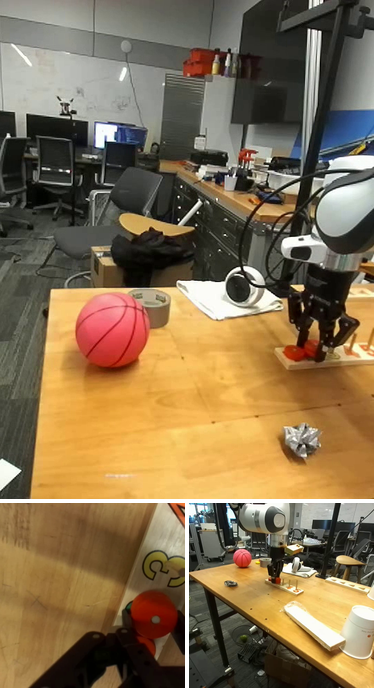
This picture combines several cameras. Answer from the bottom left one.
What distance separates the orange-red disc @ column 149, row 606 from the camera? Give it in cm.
14.5 cm

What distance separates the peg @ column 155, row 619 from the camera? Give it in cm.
14.7 cm

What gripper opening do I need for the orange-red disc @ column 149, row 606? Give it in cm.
3.5 cm

